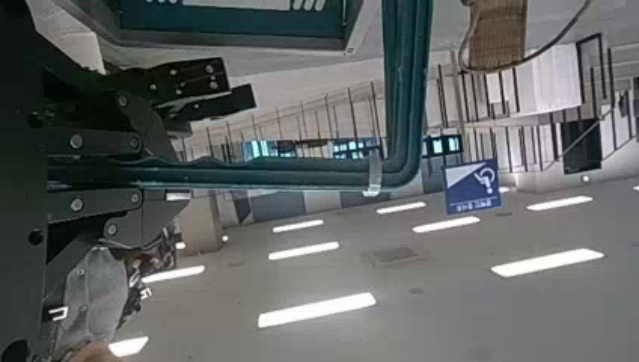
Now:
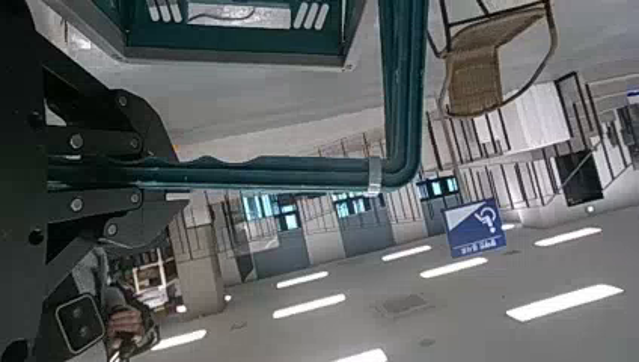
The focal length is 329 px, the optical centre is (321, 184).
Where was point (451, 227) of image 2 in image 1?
[449, 184]
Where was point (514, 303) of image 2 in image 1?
[500, 261]
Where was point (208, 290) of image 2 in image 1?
[207, 231]
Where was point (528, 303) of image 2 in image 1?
[513, 262]
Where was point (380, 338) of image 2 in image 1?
[370, 284]
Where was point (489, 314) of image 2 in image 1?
[474, 269]
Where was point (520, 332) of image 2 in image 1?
[503, 287]
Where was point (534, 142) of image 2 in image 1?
[544, 106]
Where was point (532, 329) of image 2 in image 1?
[514, 284]
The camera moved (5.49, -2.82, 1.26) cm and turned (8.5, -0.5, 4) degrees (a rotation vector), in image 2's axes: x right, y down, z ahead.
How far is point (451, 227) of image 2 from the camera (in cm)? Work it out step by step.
Match in image 1: (449, 184)
Lens distortion: small
Corrected for the turn = (449, 184) rotated by (-8.5, 0.5, -4) degrees = (455, 224)
Parallax in x = 455 - 451 = 4 px, too small to triangulate
Depth by eye ≈ 368.4 cm
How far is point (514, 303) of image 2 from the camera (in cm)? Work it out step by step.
Match in image 1: (500, 261)
Lens distortion: small
Corrected for the turn = (500, 261) rotated by (-8.5, 0.5, -4) degrees = (519, 301)
Parallax in x = 519 - 514 = 5 px, too small to triangulate
Depth by eye ≈ 367.1 cm
